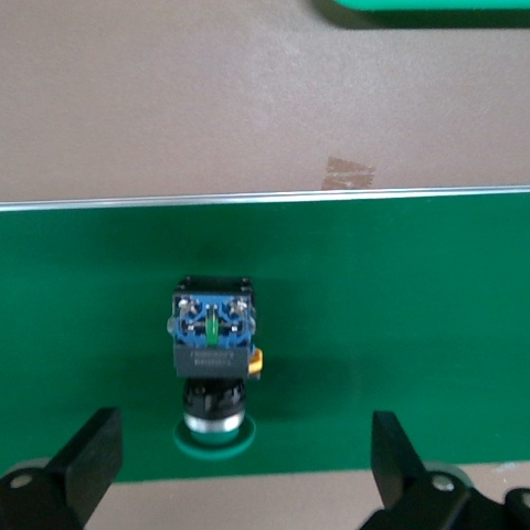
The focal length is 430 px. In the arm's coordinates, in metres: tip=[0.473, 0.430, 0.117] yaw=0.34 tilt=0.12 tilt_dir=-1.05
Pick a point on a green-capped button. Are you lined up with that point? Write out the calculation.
Green-capped button: at (212, 352)
Going straight down, the gripper lands at: (252, 387)
Error right in the picture ≈ -0.016 m
Error up in the picture ≈ 0.021 m
Picture right, in the arm's axes = (cos(yaw), sin(yaw)) = (cos(0.34), sin(0.34)) = (0.943, 0.333)
Picture up, in the arm's axes = (-sin(yaw), cos(yaw)) = (-0.333, 0.943)
Move = error right * picture right + error up * picture up = -0.016 * (0.943, 0.333) + 0.021 * (-0.333, 0.943) = (-0.022, 0.014) m
New position = tip + move = (0.473, 0.430) + (-0.022, 0.014) = (0.451, 0.444) m
Distance to move = sqrt((-0.022)^2 + 0.014^2) = 0.026 m
Lined up (within 0.02 m)? 0.026 >= 0.02, so no
